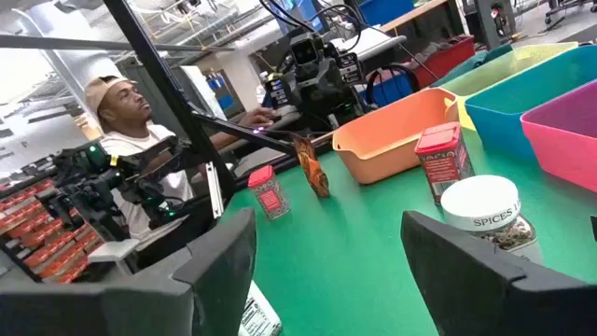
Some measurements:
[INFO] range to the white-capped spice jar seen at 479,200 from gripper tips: 12.7 cm.
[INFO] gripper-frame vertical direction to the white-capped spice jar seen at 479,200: Down.
